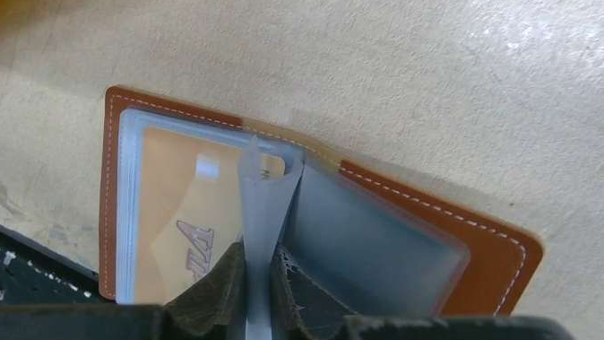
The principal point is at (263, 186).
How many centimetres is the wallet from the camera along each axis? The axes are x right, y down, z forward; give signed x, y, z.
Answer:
(4.7, 2.2, 12.7)
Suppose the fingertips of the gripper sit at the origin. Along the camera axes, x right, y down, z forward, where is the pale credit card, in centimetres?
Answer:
(-2.7, -1.6, 0.4)
